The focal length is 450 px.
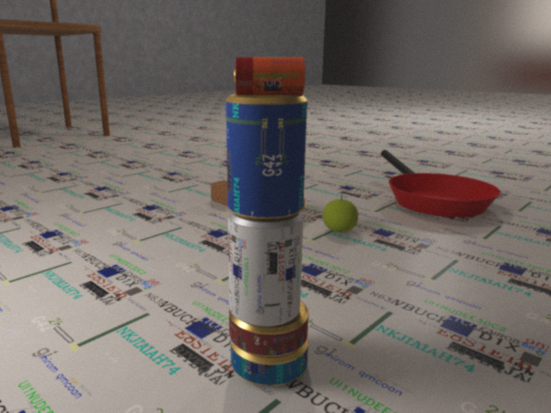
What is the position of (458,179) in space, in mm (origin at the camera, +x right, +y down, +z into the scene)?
(456, -68, 1144)

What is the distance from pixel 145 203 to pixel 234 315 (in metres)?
0.656

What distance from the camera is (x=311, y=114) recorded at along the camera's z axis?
278.3 centimetres

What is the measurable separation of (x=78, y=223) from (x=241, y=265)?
2.001 feet

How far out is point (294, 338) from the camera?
1.478 ft

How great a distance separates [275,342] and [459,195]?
2.735 ft

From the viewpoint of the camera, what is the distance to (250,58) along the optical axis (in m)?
0.394

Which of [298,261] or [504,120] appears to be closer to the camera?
[298,261]

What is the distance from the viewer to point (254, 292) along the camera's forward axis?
42.6cm

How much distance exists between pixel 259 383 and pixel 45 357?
0.812ft

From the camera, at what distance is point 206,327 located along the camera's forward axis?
56.1cm

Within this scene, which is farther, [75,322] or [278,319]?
[75,322]

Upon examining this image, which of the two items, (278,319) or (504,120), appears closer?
(278,319)

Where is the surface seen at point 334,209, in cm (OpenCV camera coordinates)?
(11.1, 0.6, 85.4)

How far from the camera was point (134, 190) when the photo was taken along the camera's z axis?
1.140 m

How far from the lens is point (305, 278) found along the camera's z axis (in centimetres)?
69.5

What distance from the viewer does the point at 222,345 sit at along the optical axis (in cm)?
52.6
